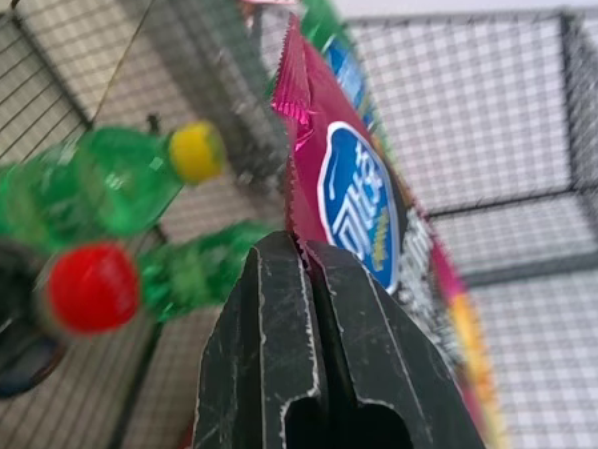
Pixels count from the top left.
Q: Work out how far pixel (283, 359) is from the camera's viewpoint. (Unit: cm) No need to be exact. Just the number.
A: 6
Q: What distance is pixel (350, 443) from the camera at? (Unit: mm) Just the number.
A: 64
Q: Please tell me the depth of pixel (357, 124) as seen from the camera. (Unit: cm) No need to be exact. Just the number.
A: 16
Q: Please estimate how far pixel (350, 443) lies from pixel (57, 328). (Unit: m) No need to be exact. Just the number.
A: 0.14
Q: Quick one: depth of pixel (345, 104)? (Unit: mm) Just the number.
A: 158
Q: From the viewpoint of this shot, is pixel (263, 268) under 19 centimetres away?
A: yes
